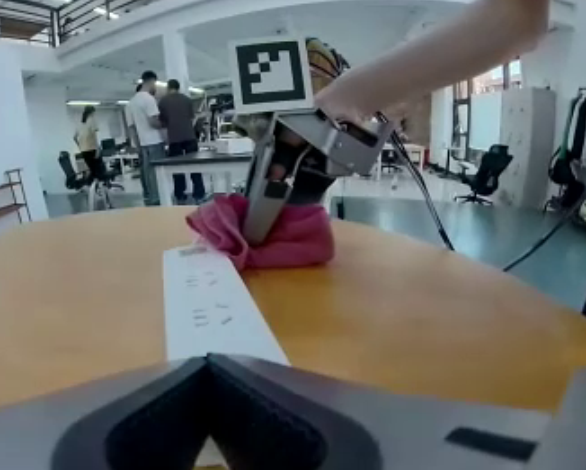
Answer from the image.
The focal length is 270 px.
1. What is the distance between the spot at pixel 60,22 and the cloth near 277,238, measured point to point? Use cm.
approximately 630.7 centimeters
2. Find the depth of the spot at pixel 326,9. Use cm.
approximately 300.7 centimeters
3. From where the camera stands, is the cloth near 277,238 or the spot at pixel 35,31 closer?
the cloth near 277,238
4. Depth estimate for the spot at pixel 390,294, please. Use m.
approximately 0.232 meters
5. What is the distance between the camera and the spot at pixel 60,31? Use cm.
approximately 303.4 centimeters
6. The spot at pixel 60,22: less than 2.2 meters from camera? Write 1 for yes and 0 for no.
0
